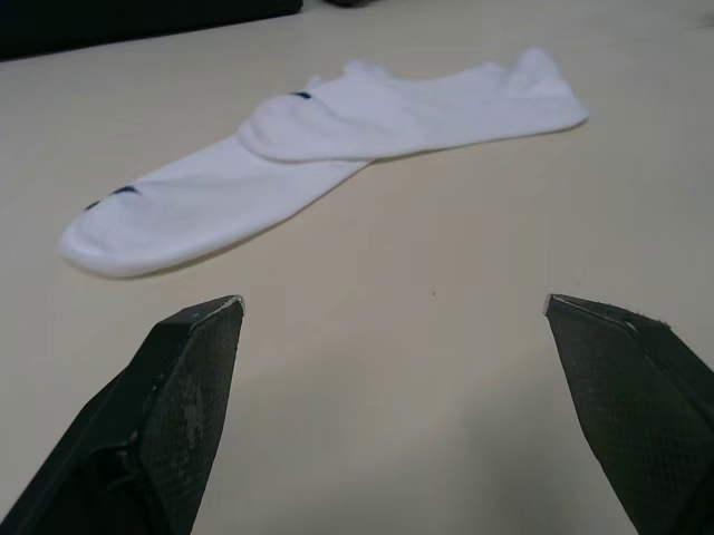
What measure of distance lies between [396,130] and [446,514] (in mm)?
210

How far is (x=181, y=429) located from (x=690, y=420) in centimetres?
7.0

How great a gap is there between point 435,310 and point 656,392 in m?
0.095

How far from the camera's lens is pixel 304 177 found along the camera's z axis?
229 mm

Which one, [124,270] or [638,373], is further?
[124,270]

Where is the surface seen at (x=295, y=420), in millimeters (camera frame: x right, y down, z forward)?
(-16, 40, 117)

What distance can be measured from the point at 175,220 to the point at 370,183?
0.312ft

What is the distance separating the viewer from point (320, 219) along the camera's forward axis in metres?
0.205

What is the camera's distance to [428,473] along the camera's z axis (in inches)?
4.35

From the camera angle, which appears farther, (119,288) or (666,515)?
(119,288)

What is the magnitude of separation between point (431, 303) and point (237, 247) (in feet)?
0.283

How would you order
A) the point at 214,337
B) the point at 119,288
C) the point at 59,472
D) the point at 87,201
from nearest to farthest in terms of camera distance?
the point at 59,472 < the point at 214,337 < the point at 119,288 < the point at 87,201

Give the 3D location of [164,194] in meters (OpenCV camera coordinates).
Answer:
(-0.092, -0.036, 0.215)

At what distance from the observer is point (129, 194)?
8.12 inches

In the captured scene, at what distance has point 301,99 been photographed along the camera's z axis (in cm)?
26.3

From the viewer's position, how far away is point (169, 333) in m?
0.073

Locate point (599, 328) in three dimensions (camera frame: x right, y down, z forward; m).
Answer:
(0.044, 0.011, 0.079)

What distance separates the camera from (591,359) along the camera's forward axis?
0.268ft

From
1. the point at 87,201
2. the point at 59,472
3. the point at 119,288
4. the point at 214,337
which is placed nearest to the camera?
the point at 59,472

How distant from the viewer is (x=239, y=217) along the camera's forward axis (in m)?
0.203

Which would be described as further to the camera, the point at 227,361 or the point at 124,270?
the point at 124,270

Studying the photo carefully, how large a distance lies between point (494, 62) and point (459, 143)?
13.1 centimetres

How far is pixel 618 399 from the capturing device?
7.4 centimetres
